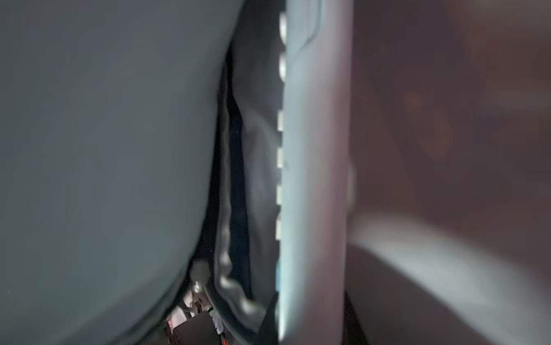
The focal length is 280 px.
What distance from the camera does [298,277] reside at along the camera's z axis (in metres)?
0.070

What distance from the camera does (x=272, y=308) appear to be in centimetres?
7.7

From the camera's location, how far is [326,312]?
0.231ft

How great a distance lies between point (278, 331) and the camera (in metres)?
0.073

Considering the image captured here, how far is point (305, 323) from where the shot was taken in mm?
71

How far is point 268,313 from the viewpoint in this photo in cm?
7.6
